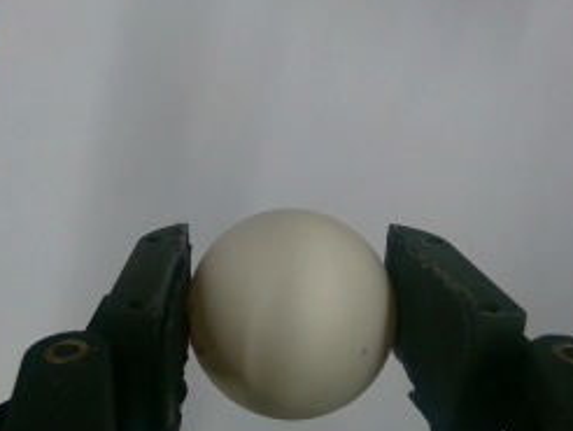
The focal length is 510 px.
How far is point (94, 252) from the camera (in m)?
0.367
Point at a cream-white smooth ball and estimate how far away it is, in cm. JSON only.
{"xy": [292, 313], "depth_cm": 7.5}
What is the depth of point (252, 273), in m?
0.080
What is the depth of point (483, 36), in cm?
31.5
